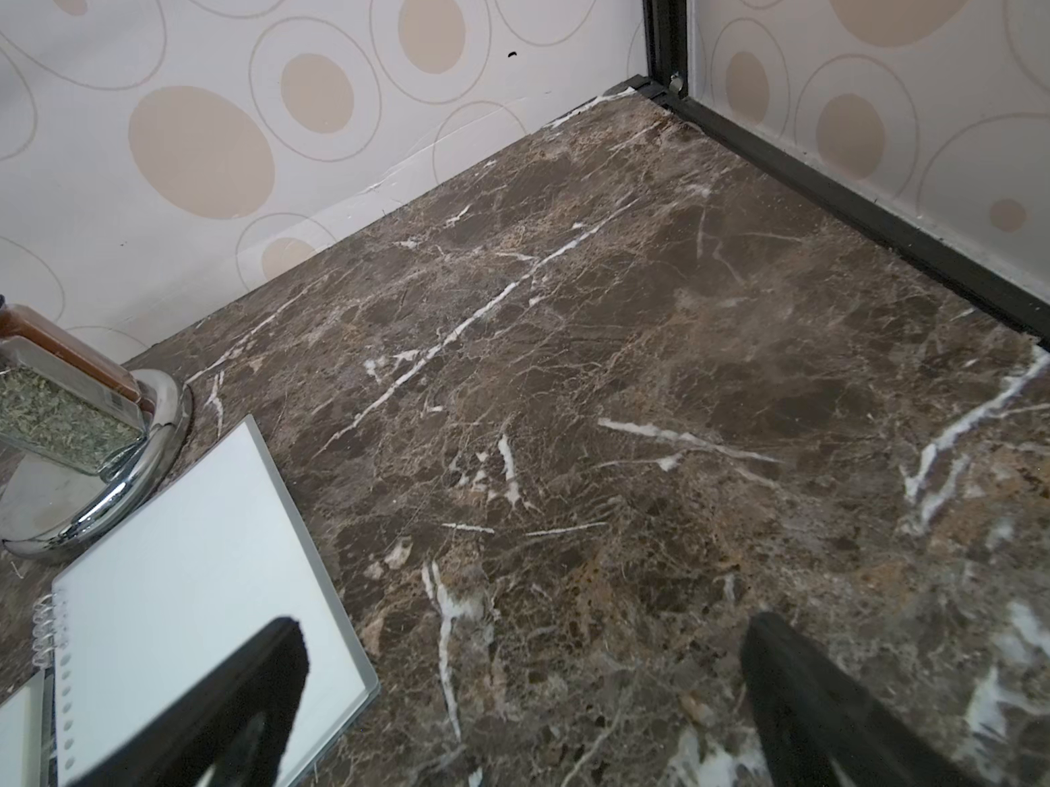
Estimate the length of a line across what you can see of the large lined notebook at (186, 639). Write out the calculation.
True size ≈ 17.2 cm
Opposite edges: (54, 703), (326, 573)
Size in the image = √((326 − 54)² + (703 − 573)²) = 301 px
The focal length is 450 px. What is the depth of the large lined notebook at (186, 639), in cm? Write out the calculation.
Depth = focal length × true size / size in the image = 450 × 17.2 / 301 = 25.7 cm
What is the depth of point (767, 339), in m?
0.236
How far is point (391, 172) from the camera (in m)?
0.451
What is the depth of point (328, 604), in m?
0.227
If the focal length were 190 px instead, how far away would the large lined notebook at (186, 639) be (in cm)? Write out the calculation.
Depth = focal length × true size / size in the image = 190 × 17.2 / 301 = 10.9 cm
